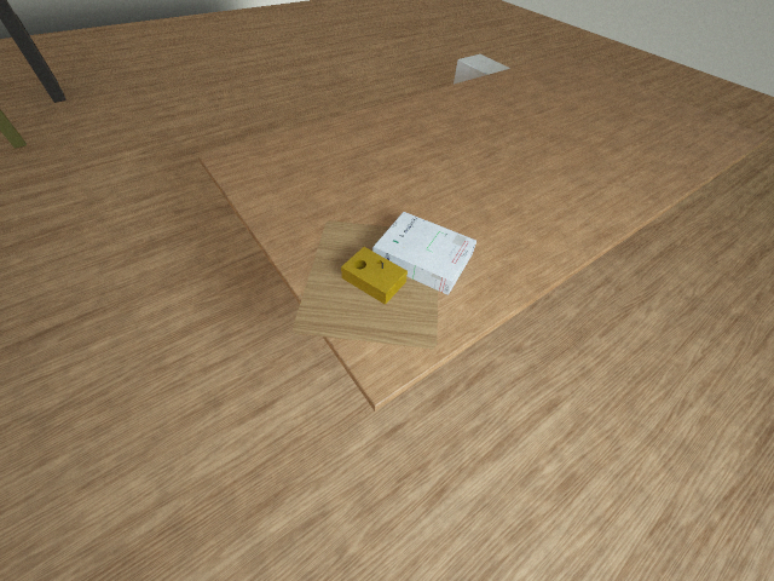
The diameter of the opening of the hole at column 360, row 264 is 1 inch.
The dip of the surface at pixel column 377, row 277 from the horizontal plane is 0 degrees.
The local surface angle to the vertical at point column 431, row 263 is 89 degrees.
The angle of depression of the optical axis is 51 degrees.
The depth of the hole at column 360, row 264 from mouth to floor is 1 inch.
